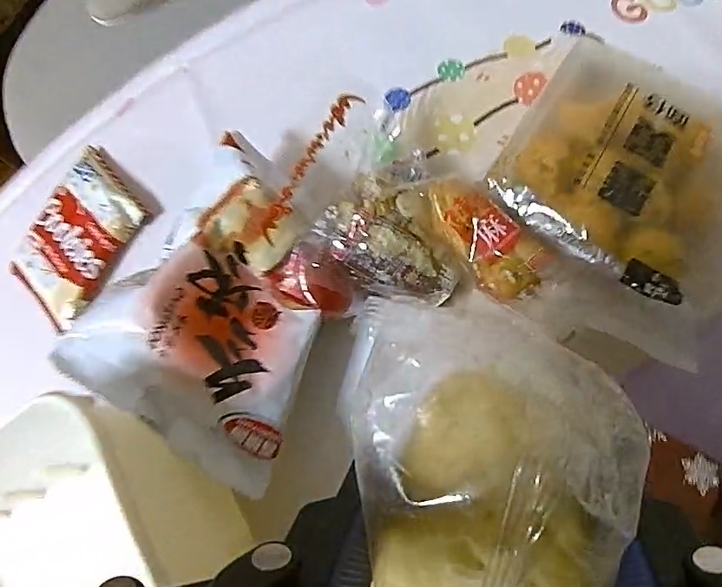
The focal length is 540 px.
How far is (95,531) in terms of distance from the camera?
0.709ft

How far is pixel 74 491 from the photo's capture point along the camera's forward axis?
221 mm

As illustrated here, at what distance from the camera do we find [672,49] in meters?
0.21

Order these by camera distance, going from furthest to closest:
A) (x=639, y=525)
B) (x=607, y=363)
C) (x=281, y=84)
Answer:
(x=281, y=84) > (x=607, y=363) > (x=639, y=525)

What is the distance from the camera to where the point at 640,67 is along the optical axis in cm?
20.8

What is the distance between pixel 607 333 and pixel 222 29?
24.4 centimetres

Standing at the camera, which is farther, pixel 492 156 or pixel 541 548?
pixel 492 156

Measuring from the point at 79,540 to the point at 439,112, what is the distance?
0.26 m

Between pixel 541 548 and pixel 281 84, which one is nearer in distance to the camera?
pixel 541 548

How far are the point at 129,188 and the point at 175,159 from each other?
0.093 feet

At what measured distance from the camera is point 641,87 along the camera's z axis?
0.661 feet

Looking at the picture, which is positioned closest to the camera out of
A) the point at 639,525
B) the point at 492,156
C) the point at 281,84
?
the point at 639,525

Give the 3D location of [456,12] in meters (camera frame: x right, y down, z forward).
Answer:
(0.040, -0.137, 0.232)

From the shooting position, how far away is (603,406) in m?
0.09

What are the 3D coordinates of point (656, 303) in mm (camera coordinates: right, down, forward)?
(115, 3, 187)

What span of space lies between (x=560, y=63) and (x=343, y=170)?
0.11m

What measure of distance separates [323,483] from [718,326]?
0.563ft

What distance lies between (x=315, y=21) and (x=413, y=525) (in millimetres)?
239

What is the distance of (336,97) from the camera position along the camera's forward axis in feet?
0.76

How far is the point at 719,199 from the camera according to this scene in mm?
187

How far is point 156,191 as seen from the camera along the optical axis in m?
0.24

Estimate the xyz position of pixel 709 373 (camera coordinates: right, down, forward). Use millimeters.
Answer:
(136, 31, 177)

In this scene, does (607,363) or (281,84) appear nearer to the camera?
(607,363)
